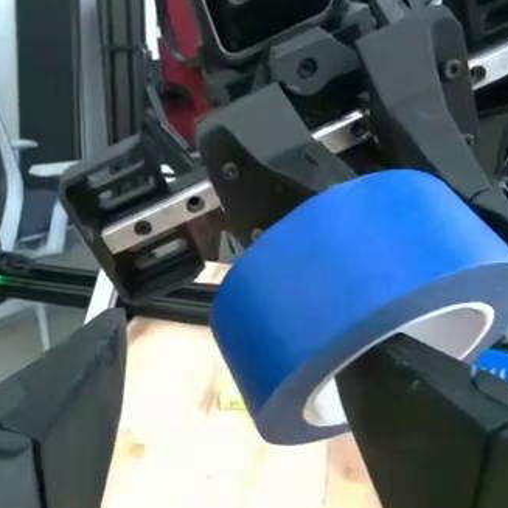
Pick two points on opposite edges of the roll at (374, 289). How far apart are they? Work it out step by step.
Real size ≈ 5.3 cm
Edge pixels: (230, 370), (487, 226)
Size in pixels = √((487 - 230)² + (370 - 226)²) = 295 px
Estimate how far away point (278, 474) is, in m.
0.368
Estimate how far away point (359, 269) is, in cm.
8.3
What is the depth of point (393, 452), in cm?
8.1
